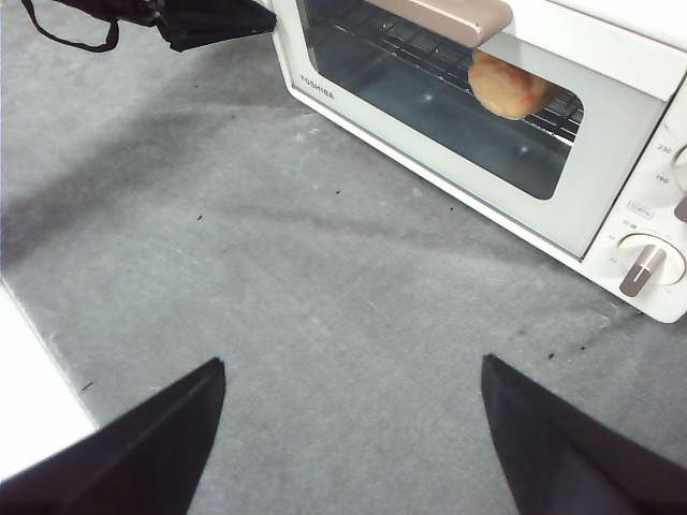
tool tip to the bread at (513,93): 23 cm.
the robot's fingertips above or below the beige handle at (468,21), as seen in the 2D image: Below.
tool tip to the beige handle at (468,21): 18 cm.
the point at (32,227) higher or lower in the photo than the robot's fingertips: Higher.
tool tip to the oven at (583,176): 21 cm.
